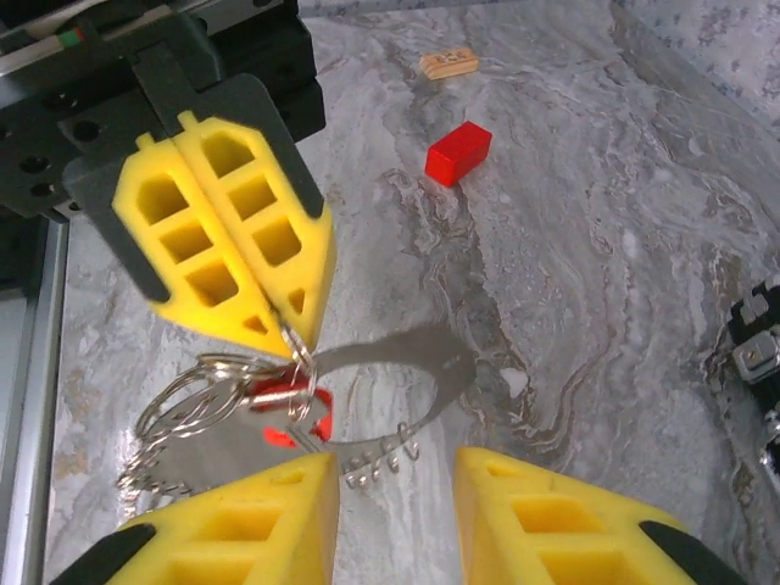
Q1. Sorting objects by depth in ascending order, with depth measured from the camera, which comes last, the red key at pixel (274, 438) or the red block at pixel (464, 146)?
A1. The red block.

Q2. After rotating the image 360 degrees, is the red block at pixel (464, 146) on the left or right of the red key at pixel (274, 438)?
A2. Right.

